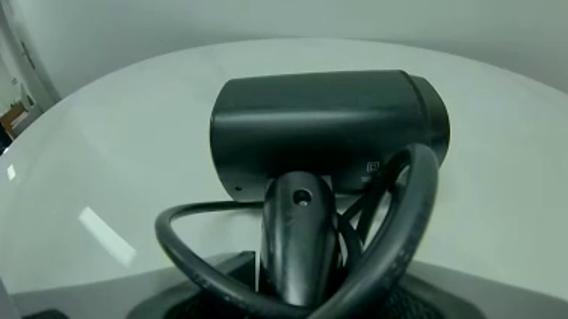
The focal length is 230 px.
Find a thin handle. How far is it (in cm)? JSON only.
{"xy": [298, 239], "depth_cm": 8.9}
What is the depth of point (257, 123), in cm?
10.8
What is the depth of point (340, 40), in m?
0.40
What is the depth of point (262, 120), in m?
0.11
